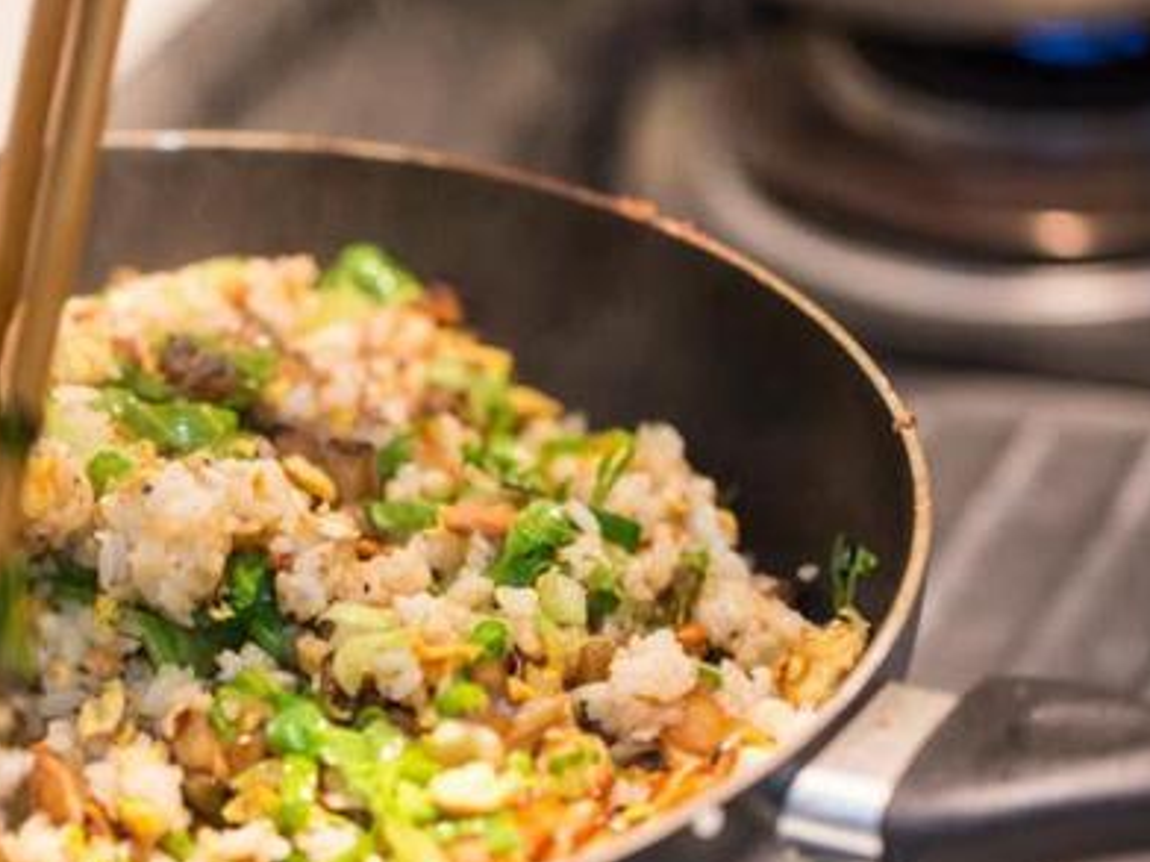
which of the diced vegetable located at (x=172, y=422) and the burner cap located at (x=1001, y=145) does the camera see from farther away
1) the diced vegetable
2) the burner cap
2)
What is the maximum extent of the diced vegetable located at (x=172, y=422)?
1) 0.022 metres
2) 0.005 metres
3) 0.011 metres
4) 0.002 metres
1)
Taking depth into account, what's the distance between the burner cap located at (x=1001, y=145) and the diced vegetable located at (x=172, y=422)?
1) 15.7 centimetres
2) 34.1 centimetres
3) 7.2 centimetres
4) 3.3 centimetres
2)
